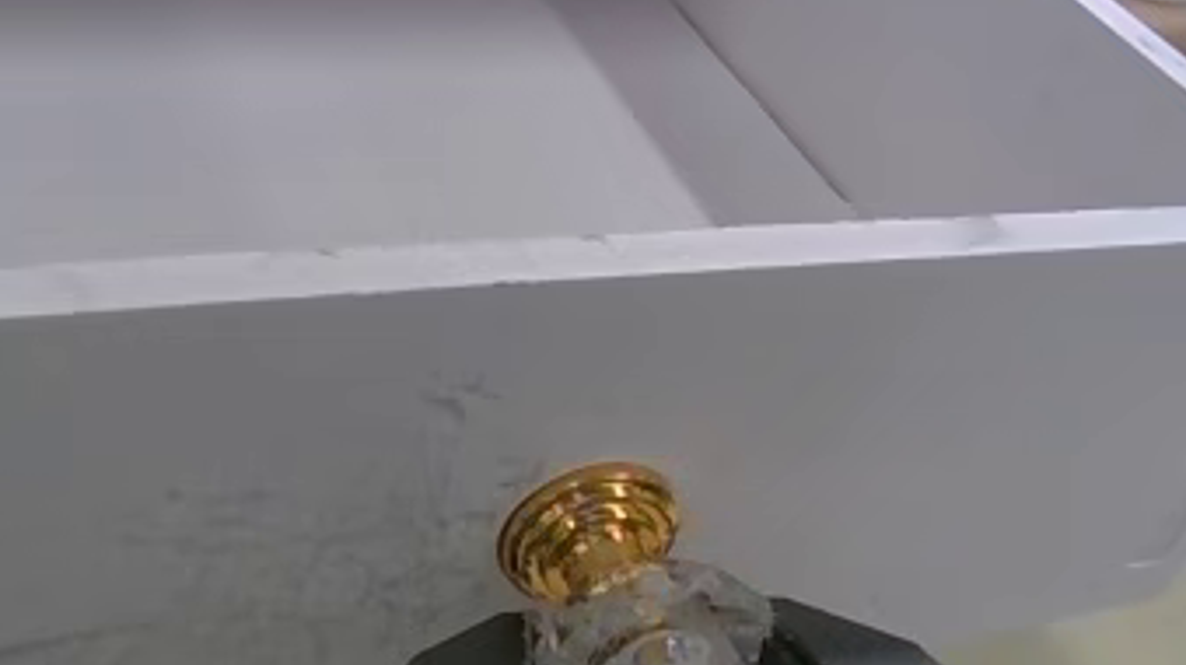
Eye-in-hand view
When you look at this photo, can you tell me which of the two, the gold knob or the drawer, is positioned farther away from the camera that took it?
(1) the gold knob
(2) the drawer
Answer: 2
